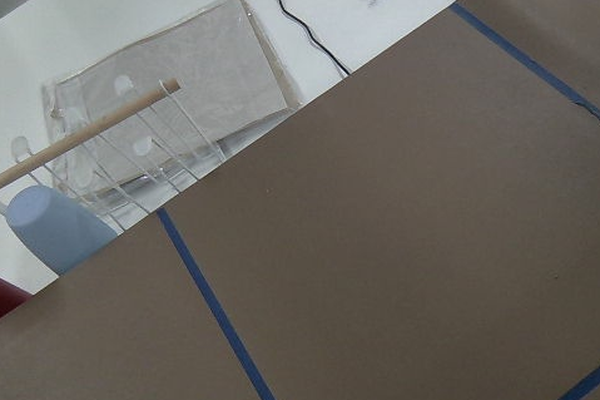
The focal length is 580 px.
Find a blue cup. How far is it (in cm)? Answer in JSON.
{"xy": [50, 230], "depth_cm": 60.1}
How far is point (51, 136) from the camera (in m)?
0.863
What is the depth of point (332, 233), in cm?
56.6
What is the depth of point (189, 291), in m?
0.573
